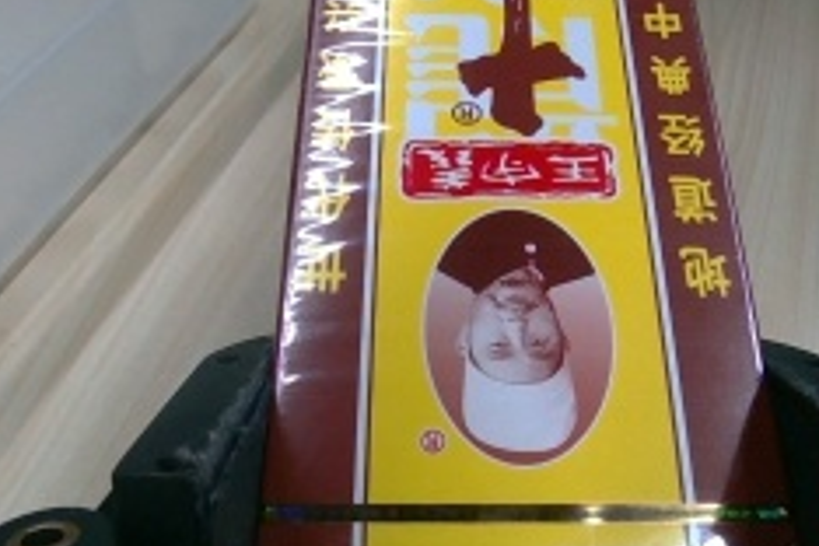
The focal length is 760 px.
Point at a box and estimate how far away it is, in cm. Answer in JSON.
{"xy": [523, 421], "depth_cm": 7.9}
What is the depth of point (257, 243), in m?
0.218
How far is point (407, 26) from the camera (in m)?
0.110
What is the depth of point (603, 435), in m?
0.078
